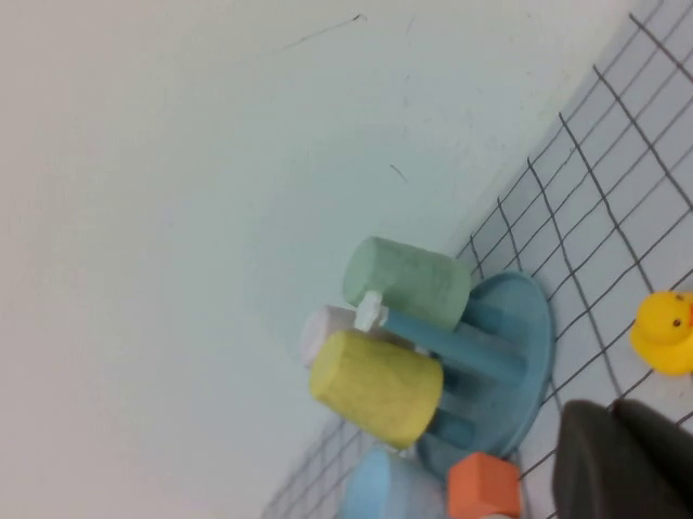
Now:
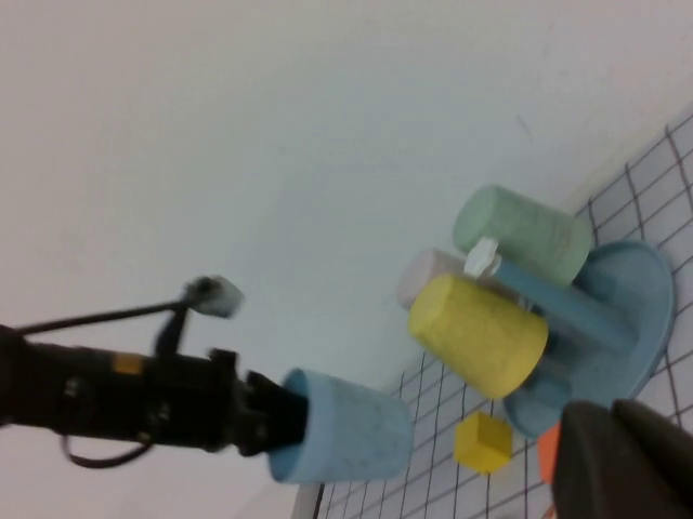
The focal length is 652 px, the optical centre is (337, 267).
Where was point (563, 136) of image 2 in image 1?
[436, 179]
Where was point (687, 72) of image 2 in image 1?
[538, 108]
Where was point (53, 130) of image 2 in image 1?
out of view
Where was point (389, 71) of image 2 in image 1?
[261, 136]
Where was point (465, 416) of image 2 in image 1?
hidden
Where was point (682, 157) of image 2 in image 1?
[545, 186]
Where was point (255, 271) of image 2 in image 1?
[157, 346]
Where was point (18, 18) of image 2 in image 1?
out of view
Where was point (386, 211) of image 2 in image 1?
[281, 269]
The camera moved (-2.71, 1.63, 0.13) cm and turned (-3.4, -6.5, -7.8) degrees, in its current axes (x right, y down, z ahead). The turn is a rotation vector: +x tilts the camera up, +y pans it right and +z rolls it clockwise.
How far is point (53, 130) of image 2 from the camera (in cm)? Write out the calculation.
In image 1: out of view, so can't triangulate
Depth by eye ≈ 63.1 cm
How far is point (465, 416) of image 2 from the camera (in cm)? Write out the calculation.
In image 1: hidden, so can't triangulate
Depth by eye ≈ 59.3 cm
